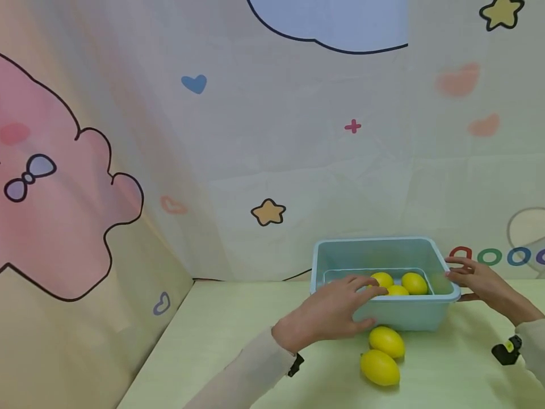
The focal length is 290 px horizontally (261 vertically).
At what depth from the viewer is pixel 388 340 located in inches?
21.81

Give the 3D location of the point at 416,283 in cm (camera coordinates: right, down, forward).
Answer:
(35.4, 21.7, 68.2)

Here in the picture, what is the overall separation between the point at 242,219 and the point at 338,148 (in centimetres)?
31.0

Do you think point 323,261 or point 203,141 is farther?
point 323,261

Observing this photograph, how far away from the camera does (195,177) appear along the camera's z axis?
71.9cm

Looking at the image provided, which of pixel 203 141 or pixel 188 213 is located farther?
pixel 188 213

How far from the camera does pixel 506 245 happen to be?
2.136ft

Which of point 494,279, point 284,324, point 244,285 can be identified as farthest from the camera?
point 244,285

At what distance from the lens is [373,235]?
721mm

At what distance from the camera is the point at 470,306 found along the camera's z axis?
0.63 metres

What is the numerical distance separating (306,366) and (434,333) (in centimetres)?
28.5

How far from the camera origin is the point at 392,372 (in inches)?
20.15

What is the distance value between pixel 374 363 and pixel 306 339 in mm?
232

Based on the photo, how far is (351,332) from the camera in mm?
415

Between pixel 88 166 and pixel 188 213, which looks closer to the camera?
pixel 88 166

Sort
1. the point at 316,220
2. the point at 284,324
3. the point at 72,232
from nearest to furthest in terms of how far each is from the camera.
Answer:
1. the point at 284,324
2. the point at 72,232
3. the point at 316,220

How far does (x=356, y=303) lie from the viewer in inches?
16.57

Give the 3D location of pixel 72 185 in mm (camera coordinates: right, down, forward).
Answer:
(-371, -39, 588)

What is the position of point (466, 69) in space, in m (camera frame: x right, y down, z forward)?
(0.379, -0.293, 0.532)

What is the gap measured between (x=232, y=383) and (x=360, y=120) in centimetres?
56.1

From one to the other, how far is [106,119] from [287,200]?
1.439 feet

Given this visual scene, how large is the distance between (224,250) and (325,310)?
1.481ft

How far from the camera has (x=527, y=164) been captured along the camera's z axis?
1.877 ft
